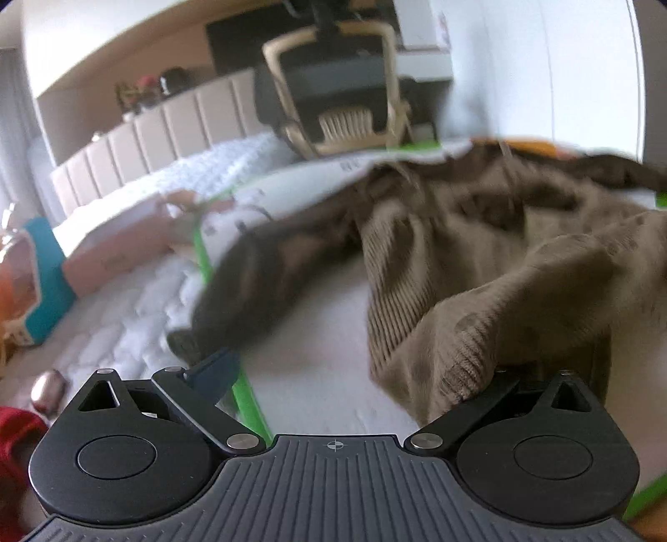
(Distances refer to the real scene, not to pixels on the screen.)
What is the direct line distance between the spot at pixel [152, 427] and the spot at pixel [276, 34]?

About 1948 millimetres.

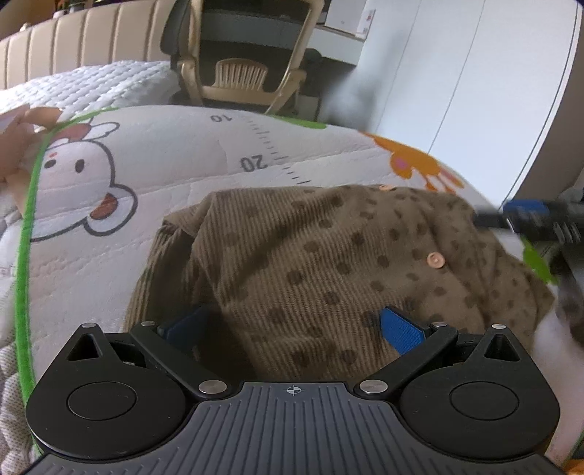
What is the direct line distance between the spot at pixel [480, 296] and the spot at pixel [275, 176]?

About 241 millimetres.

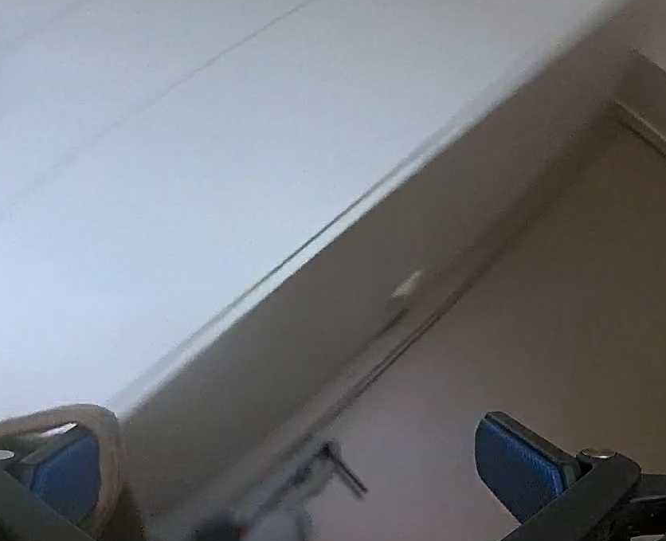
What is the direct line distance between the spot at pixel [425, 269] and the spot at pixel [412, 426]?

About 324 millimetres.

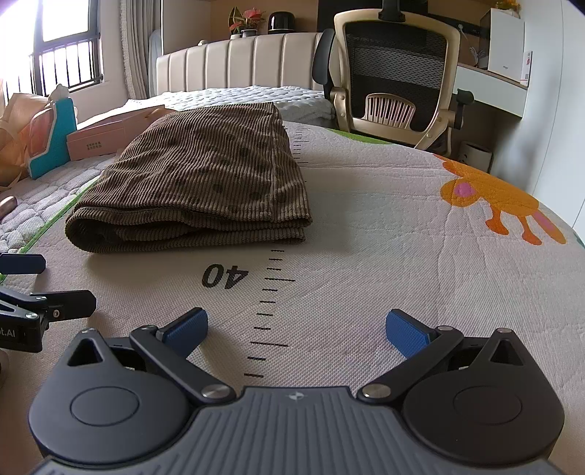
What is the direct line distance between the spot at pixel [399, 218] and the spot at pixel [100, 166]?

About 485 millimetres.

